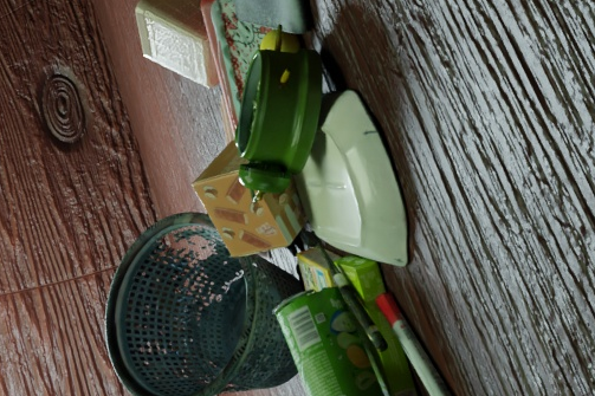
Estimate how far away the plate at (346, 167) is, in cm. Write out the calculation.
Edges: (337, 91), (382, 263)
True size parallel to the image plane ≈ 16.5 cm
Size in pixels = √((382 - 337)² + (263 - 91)²) = 178 px
Focal length ≈ 1090 px
Depth = focal length · true size / size in pixels = 1090 · 16.5 / 178 = 101.0 cm
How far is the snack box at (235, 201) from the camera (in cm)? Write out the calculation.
Edges: (204, 170), (290, 244)
True size parallel to the image plane ≈ 11.8 cm
Size in pixels = √((290 - 204)² + (244 - 170)²) = 113 px
Depth = focal length · true size / size in pixels = 1090 · 11.8 / 113 = 113.8 cm
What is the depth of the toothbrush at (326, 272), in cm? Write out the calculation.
Edges: (298, 236), (385, 350)
True size parallel to the image plane ≈ 13.6 cm
Size in pixels = √((385 - 298)² + (350 - 236)²) = 143 px
Depth = focal length · true size / size in pixels = 1090 · 13.6 / 143 = 103.7 cm
